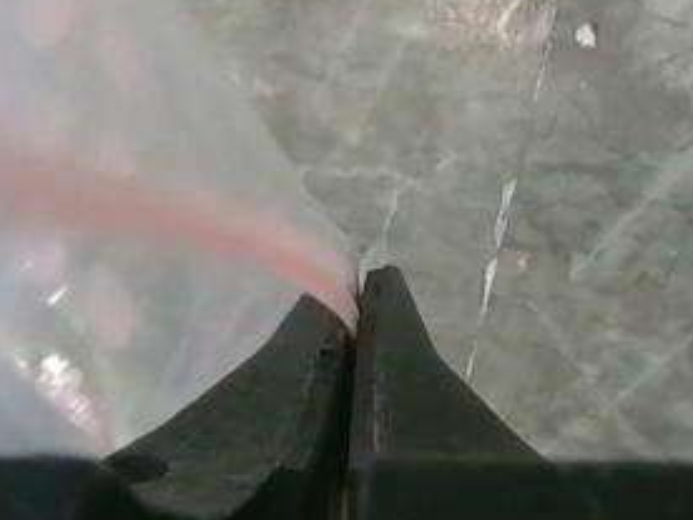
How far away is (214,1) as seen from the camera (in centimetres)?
28.8

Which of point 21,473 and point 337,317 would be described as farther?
point 337,317

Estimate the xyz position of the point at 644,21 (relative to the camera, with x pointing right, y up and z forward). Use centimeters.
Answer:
(6.5, 5.2, 20.7)

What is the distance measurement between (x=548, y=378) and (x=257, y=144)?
11.2 cm

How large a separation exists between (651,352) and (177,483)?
18.4 centimetres

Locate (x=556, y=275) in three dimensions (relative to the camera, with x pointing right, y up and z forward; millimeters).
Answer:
(52, -3, 246)

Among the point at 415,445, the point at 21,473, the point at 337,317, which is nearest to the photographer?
the point at 21,473

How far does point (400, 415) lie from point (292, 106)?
0.669ft

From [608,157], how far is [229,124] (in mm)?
129

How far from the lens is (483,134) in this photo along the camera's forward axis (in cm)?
24.4

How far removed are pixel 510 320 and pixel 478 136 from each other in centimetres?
5.0

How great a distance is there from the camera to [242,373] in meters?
0.102

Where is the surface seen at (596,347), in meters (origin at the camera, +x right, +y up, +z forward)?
(0.062, -0.022, 0.245)

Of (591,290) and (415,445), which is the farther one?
(591,290)

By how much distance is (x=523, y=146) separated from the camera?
238mm

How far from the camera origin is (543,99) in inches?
9.06

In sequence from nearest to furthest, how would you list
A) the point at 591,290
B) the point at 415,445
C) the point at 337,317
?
the point at 415,445, the point at 337,317, the point at 591,290

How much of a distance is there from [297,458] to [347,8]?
0.196 meters

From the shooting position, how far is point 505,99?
0.777 ft

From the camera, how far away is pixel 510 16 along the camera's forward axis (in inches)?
8.96

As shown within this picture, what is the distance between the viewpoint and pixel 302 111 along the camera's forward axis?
0.281 metres

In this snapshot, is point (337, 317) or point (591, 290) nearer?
point (337, 317)

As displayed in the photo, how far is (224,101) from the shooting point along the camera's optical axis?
30.4 cm
